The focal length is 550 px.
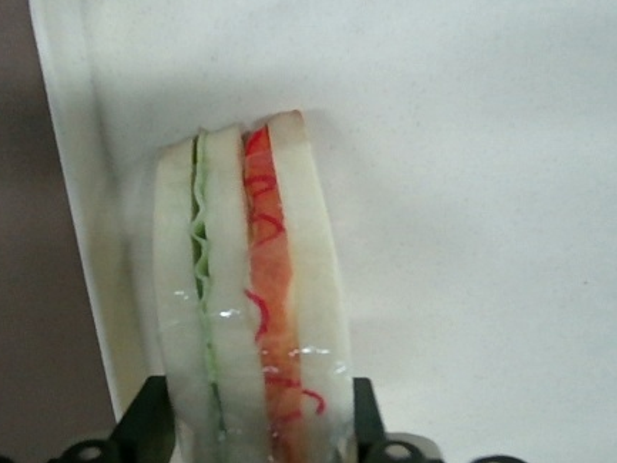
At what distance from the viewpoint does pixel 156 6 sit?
0.160 meters

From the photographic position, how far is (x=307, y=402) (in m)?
0.130

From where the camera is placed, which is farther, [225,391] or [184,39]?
[184,39]

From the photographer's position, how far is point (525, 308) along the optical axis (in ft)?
0.671

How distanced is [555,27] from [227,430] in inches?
6.05

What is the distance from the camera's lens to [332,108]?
0.573ft

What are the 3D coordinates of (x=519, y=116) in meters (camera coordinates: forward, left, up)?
(0.181, -0.069, 0.038)

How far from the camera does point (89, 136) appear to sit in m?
0.169

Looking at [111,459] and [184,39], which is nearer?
[111,459]

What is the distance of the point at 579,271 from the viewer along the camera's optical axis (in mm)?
202

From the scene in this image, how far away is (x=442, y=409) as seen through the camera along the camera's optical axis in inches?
8.49

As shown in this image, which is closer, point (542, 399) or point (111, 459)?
point (111, 459)

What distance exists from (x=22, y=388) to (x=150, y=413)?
91mm

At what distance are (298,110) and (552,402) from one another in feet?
0.500

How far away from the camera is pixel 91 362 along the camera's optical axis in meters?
0.198

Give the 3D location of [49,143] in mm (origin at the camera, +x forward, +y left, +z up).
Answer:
(172, 81, 28)

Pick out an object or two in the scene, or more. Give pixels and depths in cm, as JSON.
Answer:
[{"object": "sandwich", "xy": [250, 288], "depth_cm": 13.5}, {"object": "cream tray", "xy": [529, 161], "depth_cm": 18.6}]

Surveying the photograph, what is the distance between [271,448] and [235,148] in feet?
0.266
